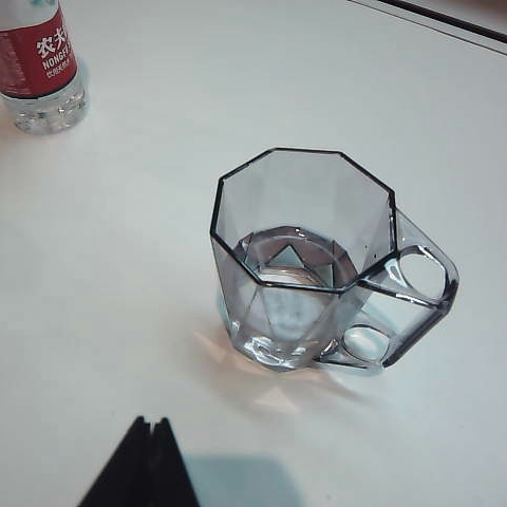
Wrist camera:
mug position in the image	column 304, row 265
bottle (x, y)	column 30, row 58
